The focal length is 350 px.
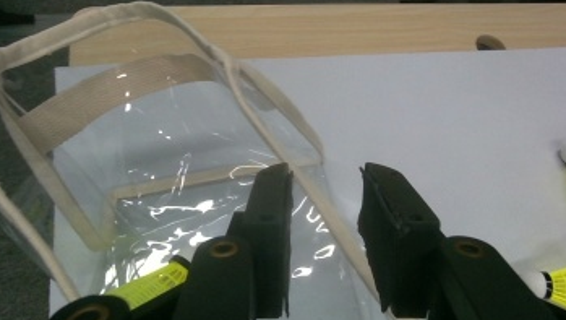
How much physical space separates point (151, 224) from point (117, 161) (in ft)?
0.228

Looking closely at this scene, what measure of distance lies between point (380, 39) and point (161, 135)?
311mm

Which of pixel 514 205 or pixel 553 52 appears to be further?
pixel 553 52

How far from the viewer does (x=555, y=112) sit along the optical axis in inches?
17.58

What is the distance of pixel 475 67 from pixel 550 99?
4.31 inches

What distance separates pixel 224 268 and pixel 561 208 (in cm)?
46.5

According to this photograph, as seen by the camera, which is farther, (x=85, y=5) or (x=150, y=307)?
(x=85, y=5)

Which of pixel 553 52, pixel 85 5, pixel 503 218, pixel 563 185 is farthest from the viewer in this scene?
pixel 85 5

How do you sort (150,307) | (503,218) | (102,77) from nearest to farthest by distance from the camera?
(150,307), (102,77), (503,218)

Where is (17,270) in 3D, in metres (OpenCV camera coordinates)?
(-0.658, 0.273, 0.872)

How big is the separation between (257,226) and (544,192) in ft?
1.458

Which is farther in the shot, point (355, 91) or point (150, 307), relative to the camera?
point (355, 91)

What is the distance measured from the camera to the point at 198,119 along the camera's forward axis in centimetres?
36.1

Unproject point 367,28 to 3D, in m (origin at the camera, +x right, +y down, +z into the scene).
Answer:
(0.114, -0.177, 0.478)

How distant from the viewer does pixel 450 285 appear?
64 millimetres

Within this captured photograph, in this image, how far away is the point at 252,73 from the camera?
19.3 centimetres

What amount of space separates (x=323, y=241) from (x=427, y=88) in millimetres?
235

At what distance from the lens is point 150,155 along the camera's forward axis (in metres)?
0.340

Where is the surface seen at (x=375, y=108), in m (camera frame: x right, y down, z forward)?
(0.106, -0.059, 0.403)

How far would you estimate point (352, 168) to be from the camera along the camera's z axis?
369 mm

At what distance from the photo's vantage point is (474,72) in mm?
451

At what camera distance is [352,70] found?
1.371ft

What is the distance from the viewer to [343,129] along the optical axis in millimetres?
386
